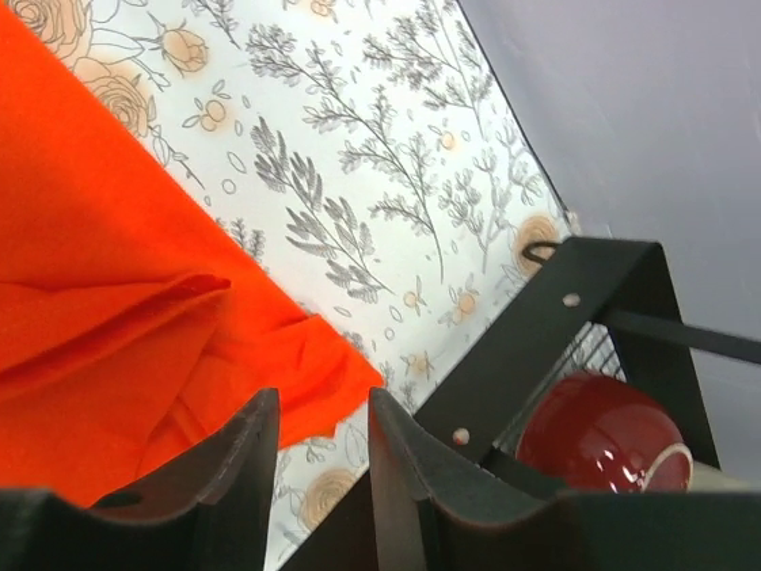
<question>Please estimate how far the fabric at (84, 326) lies ahead of the gripper tips along its pointing axis.</question>
<answer>To be level with the fabric at (84, 326), the gripper must still advance 5.1 centimetres.</answer>
<question>what sideways move puts the gripper in line with the fabric at (84, 326)?</question>
<answer>The lateral move that lines the hand up with the fabric at (84, 326) is 9.2 centimetres to the left.</answer>
